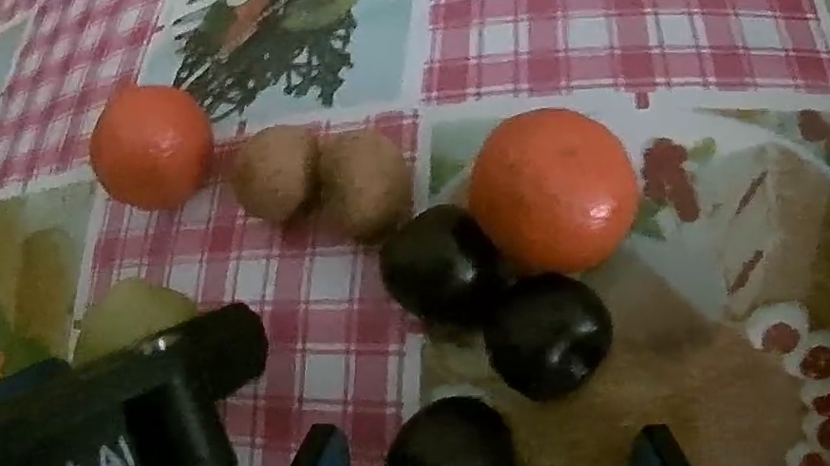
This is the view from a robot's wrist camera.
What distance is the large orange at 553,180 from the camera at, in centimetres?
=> 11.3 centimetres.
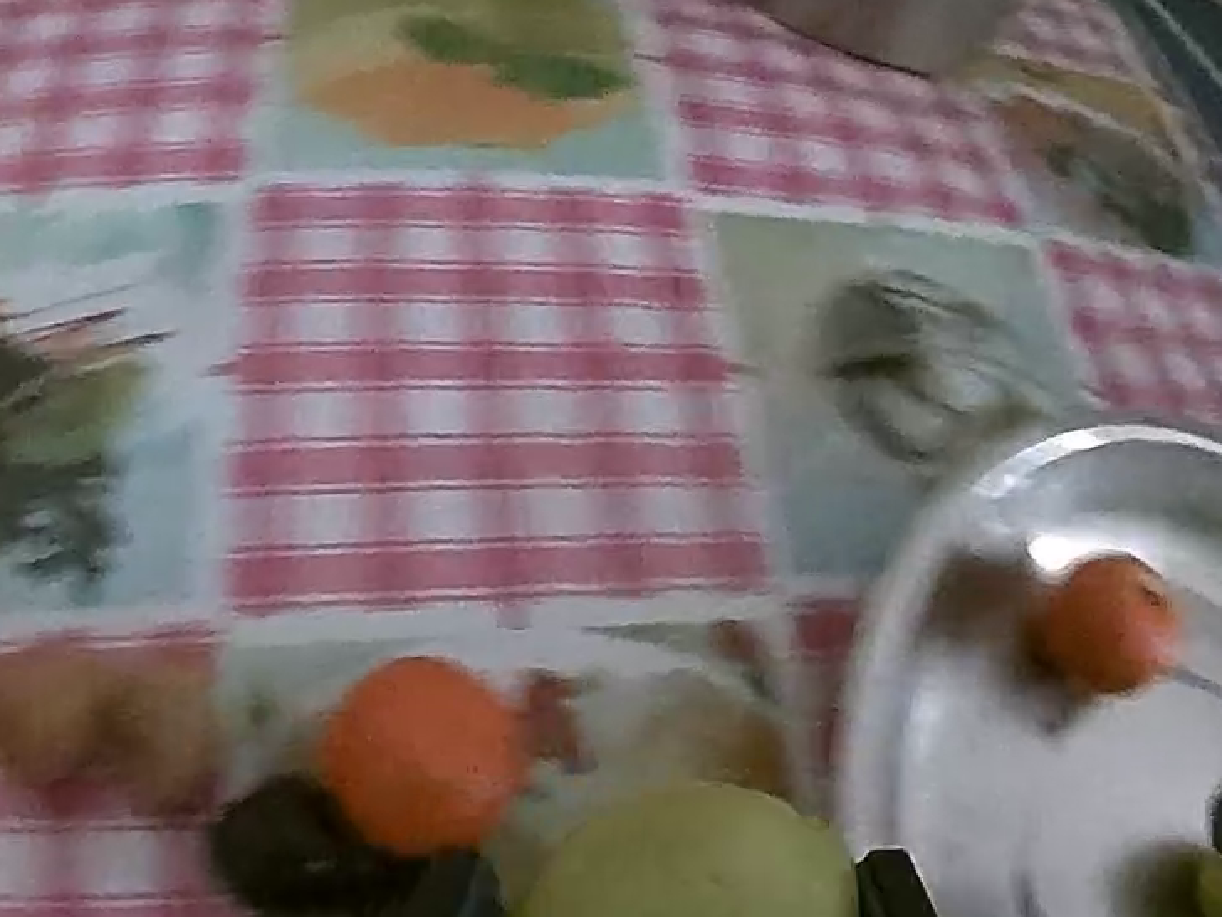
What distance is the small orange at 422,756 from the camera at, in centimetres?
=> 17.0 centimetres.
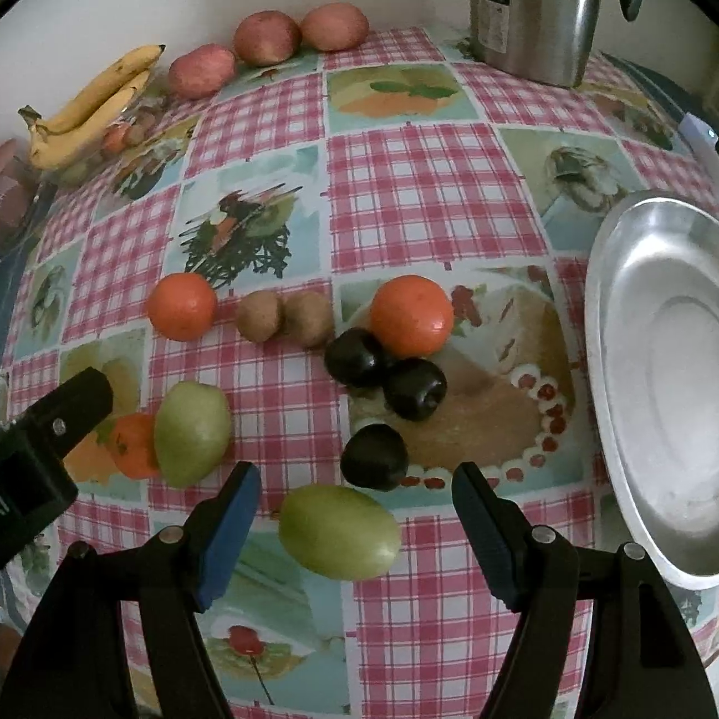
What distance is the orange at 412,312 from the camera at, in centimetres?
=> 13.3 centimetres.
